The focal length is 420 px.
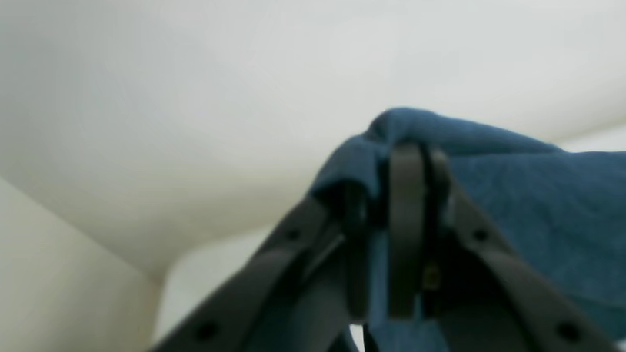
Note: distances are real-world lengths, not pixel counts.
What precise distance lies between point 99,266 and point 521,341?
871 mm

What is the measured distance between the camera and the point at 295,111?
0.599m

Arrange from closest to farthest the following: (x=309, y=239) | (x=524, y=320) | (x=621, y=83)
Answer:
(x=524, y=320), (x=309, y=239), (x=621, y=83)

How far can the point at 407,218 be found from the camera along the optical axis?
96mm

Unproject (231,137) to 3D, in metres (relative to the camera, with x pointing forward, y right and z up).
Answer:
(0.636, -0.112, 0.055)

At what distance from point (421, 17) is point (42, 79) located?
0.482 m

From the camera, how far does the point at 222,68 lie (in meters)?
0.567

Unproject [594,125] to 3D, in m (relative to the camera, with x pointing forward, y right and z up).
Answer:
(0.567, 0.421, 0.078)

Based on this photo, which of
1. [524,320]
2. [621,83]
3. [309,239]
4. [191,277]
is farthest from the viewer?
[191,277]

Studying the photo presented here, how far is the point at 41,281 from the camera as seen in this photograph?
731mm

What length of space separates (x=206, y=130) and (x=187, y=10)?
0.166 metres

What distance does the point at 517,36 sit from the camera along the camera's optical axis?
1.630 feet

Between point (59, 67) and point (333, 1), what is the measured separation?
35.2cm

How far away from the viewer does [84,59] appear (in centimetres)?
57.9

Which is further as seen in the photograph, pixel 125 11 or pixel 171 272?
pixel 171 272

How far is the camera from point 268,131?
0.622 meters

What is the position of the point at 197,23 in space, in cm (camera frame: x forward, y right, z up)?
(53.2, -13.1, 17.8)

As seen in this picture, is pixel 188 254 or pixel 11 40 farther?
pixel 188 254

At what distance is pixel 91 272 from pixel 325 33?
1.946ft

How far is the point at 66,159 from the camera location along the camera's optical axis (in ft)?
2.256

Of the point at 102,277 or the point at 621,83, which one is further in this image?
the point at 102,277

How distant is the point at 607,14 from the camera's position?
0.468 meters

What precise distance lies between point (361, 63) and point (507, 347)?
1.671 feet
